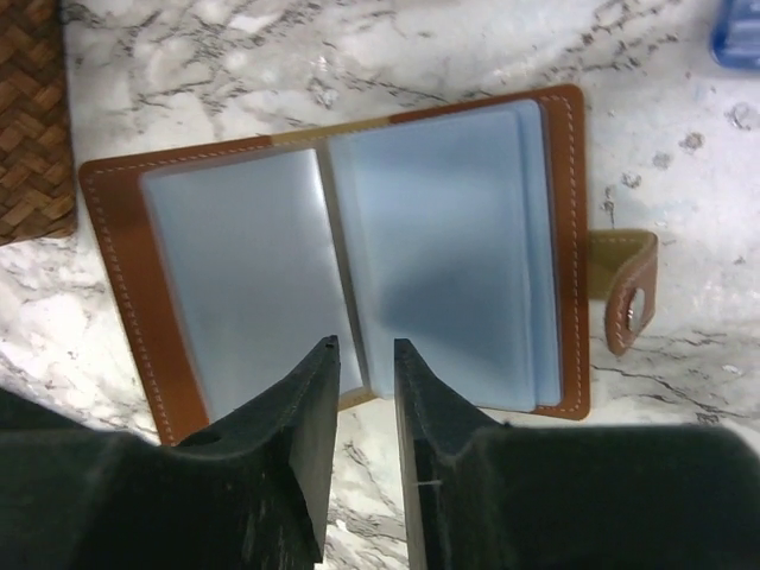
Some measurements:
(1) Can u tell how long the snap strap is
Roughly is fine.
Solution: I'd guess 0.04 metres.
(2) Jaw opening for the snap strap? Roughly is fine.
Solution: My estimate is 0.02 metres.
